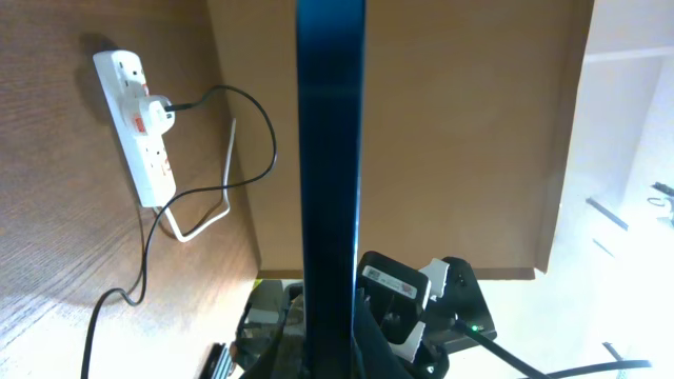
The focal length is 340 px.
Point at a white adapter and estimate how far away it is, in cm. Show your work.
Location: (141, 119)
Edges: (121, 50), (170, 197)
Apparent span = √((170 - 121)² + (197 - 50)²) = 155 px
Physical span ≈ 20.5 cm
Depth = focal length · physical span / apparent span = 340 · 20.5 / 155 = 45.0 cm
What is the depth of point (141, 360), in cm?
45.7
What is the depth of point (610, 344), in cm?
267.9
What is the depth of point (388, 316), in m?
0.202
